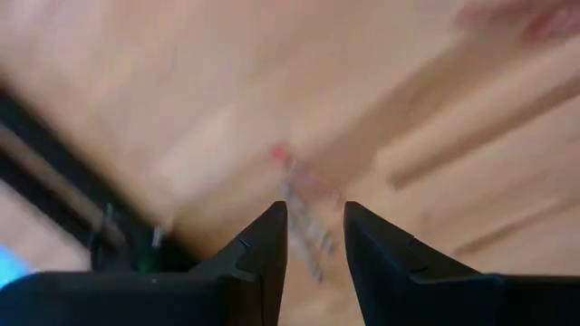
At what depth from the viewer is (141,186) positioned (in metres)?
0.29

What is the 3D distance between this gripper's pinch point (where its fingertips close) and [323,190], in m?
0.16

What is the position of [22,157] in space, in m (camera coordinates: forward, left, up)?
(0.265, 0.246, 0.008)

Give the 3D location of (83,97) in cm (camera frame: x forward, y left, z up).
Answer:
(25.1, 18.0, 5.9)

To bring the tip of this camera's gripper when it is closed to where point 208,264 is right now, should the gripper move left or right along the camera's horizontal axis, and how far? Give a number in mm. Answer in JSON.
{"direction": "left", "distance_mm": 28}

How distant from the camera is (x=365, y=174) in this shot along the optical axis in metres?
0.26

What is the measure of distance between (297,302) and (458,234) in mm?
188

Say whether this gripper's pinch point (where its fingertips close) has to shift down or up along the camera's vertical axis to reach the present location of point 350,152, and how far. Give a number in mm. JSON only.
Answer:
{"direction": "up", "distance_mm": 30}

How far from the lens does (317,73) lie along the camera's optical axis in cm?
22.9

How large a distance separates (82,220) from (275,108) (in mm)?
225

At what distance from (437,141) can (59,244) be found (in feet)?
1.26

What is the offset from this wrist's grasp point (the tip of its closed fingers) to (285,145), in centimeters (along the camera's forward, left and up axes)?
(14.7, 1.6, 3.7)

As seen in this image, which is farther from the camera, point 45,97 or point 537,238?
point 537,238

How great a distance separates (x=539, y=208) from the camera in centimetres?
26.4

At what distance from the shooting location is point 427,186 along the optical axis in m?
0.26

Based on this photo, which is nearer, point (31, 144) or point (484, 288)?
point (484, 288)

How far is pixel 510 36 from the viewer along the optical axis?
20.8 cm

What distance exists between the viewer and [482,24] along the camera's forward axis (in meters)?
0.20

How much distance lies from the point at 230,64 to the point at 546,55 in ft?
0.77

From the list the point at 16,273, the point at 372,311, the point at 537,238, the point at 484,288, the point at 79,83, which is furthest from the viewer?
the point at 16,273

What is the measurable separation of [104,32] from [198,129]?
102 millimetres

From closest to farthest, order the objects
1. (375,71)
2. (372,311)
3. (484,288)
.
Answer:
(484,288) → (372,311) → (375,71)

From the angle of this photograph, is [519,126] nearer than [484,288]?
No

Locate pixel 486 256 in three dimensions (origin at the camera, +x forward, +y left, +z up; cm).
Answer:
(29.1, -19.4, -9.1)

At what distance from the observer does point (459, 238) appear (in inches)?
11.17

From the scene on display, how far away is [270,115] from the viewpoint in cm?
24.6
